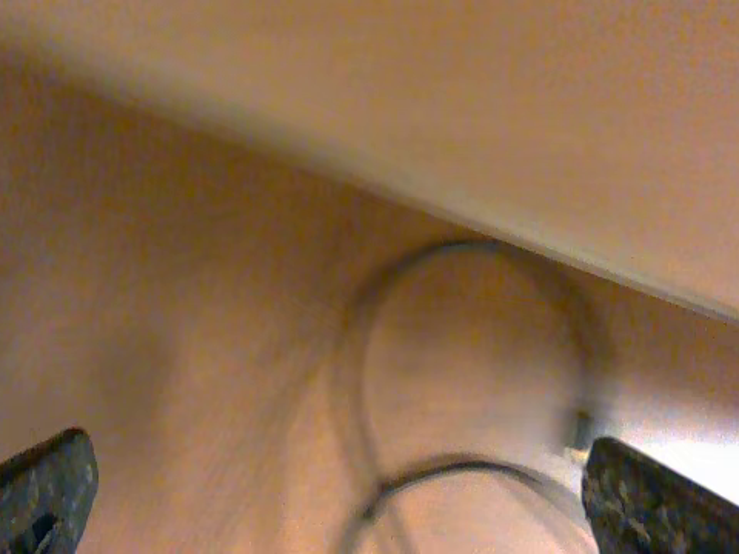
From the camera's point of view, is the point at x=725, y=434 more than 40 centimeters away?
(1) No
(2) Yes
(1)

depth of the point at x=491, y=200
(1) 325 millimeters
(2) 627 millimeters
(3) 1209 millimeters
(1)

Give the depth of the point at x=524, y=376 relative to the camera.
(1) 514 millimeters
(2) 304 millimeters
(2)

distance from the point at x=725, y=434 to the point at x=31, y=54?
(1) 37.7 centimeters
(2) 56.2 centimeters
(2)

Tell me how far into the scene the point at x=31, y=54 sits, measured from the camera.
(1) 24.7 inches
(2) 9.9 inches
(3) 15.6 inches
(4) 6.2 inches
(3)

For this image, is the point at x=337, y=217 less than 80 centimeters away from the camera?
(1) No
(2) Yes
(2)

